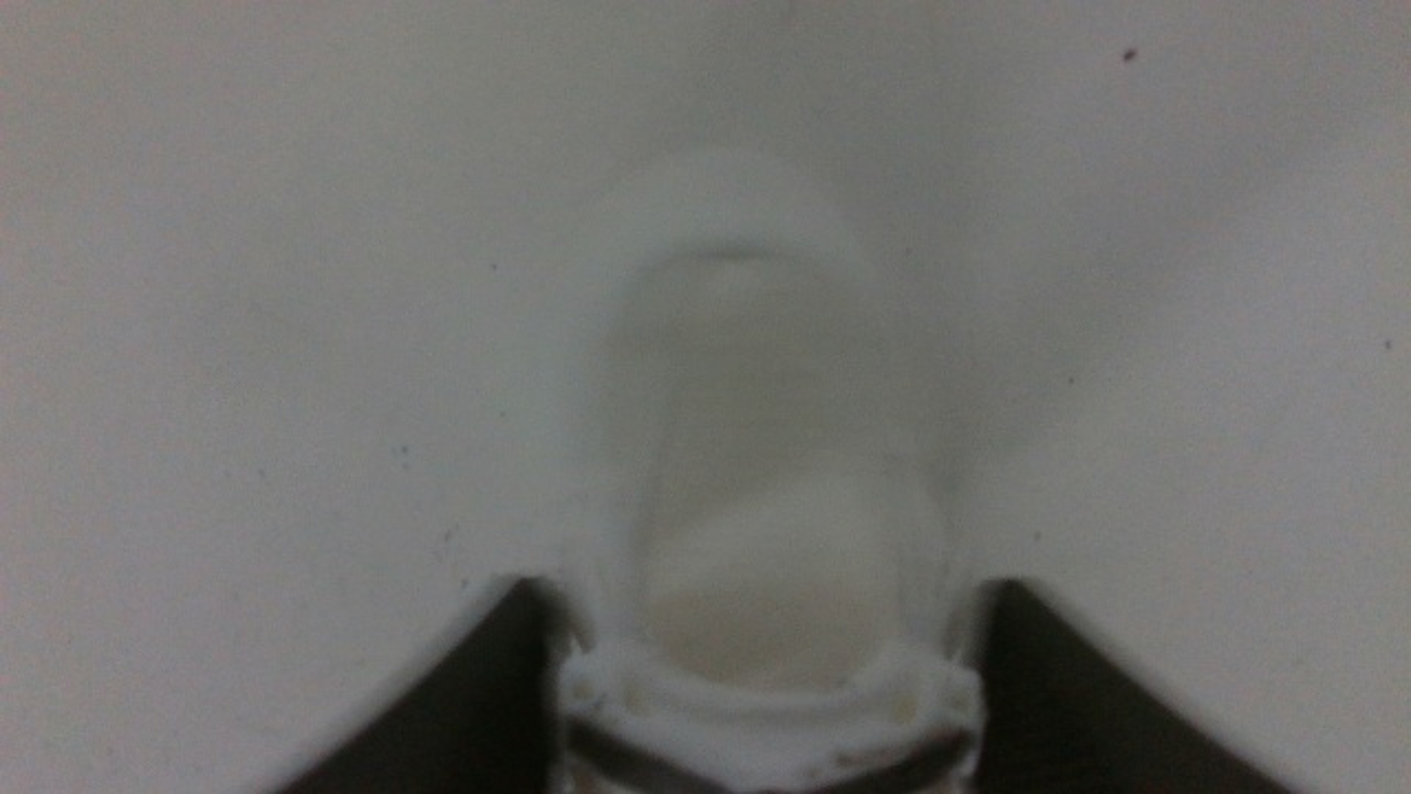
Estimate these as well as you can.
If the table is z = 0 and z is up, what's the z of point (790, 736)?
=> Its height is 3.6 centimetres.
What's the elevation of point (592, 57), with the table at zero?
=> It's 0.0 centimetres up.
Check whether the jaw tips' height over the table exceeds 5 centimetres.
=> No.
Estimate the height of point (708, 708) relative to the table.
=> Its height is 3.4 centimetres.
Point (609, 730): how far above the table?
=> It's 3.5 centimetres up.
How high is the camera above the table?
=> It's 14.1 centimetres up.
